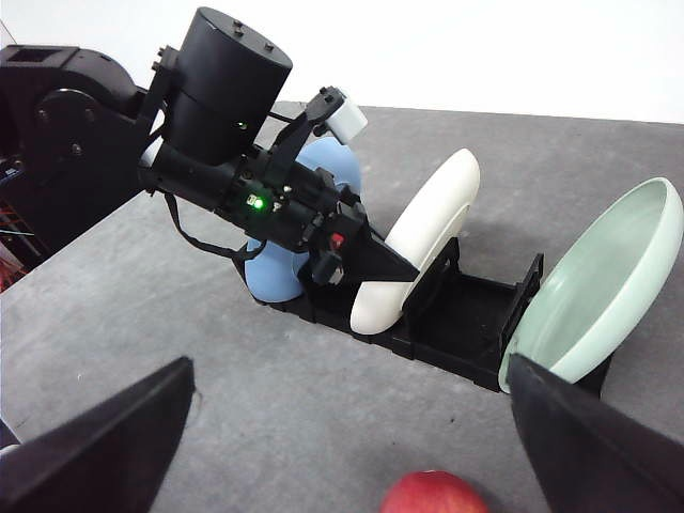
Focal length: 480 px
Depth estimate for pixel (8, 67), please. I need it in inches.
11.4

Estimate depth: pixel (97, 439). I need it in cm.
8.3

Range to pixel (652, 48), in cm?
61.2

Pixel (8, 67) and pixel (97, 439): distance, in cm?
30.0

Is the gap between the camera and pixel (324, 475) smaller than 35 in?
yes

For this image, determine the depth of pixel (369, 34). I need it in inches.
33.8

